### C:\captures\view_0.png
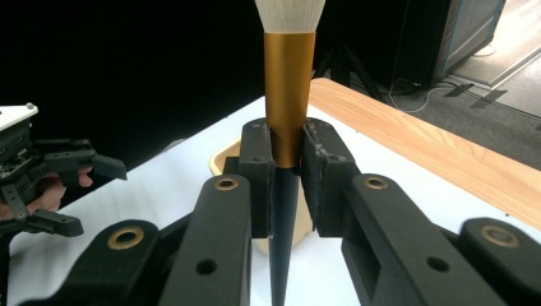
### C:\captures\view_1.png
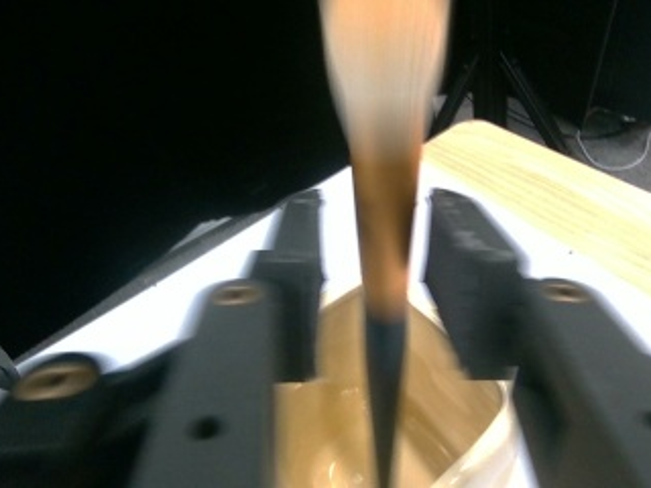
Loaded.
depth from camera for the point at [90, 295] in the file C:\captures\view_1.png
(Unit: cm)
About 124.7 cm
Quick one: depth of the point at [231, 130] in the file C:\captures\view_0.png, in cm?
About 48.6 cm
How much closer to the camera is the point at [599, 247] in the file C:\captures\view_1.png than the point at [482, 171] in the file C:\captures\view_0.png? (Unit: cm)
4.7 cm
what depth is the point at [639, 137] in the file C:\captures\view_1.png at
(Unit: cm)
About 130.1 cm
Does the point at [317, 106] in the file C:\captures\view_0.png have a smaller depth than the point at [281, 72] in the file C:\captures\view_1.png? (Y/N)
Y
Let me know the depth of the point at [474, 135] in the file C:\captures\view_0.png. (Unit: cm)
About 124.2 cm
